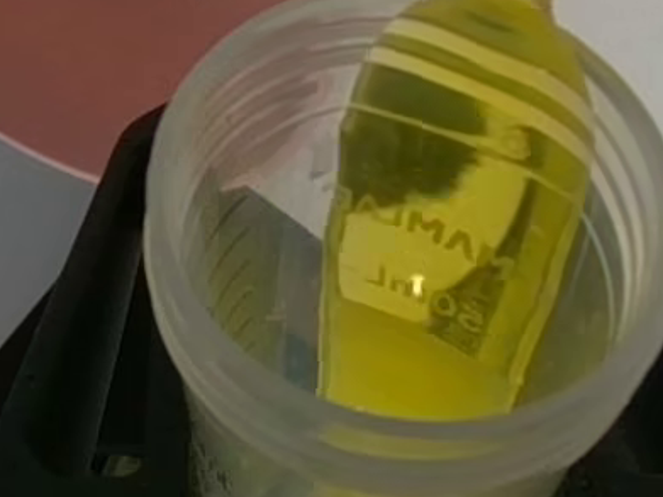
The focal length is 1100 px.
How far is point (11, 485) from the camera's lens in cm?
7.7

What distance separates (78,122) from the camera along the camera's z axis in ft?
0.804

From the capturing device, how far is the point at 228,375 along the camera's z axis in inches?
3.04

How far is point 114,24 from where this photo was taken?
25.1 cm

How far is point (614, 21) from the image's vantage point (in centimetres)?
24.0

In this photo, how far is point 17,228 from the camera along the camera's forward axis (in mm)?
646

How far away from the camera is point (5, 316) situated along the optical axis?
2.311 feet
